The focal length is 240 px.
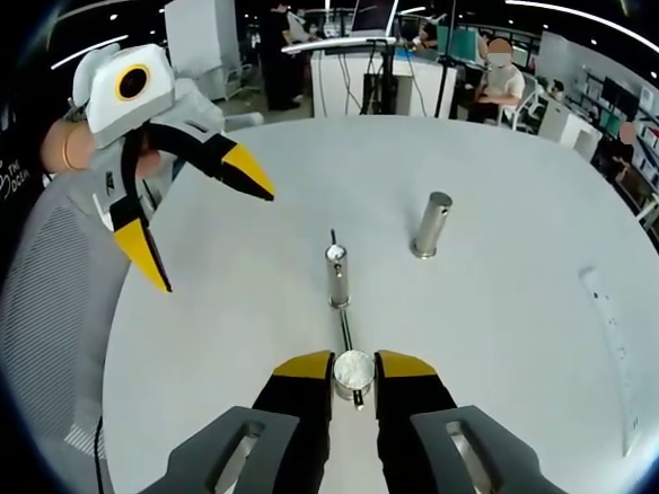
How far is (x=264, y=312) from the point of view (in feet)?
0.63

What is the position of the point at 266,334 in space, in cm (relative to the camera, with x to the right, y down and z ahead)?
(-5.1, 7.0, 17.9)

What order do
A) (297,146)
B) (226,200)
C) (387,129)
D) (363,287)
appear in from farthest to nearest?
(387,129) > (297,146) > (226,200) > (363,287)

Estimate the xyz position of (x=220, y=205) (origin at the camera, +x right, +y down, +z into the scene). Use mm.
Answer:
(-142, -53, 286)

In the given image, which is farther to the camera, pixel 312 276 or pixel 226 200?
pixel 226 200

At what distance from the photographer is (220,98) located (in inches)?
121.63

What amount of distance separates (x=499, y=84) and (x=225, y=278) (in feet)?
7.98

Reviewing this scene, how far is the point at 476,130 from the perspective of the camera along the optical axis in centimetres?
43.3

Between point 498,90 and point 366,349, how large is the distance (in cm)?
238.8

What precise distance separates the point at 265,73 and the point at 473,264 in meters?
3.47

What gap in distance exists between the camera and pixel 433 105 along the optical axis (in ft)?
5.32

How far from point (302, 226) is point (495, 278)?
208 millimetres

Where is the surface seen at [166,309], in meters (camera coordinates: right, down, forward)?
(-0.164, 0.062, 0.193)

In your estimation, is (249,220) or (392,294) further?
(249,220)

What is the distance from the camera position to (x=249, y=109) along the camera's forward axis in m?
2.75

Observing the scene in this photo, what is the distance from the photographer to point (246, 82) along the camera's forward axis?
320.8 cm

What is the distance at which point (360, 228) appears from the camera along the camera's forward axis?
24.6cm

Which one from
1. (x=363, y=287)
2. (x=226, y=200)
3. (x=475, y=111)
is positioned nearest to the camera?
(x=363, y=287)

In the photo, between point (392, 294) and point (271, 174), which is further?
point (271, 174)

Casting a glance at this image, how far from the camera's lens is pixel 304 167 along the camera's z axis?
0.33 meters

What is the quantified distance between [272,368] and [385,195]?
22.3cm

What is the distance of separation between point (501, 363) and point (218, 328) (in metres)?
0.24

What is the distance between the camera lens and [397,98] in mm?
1757
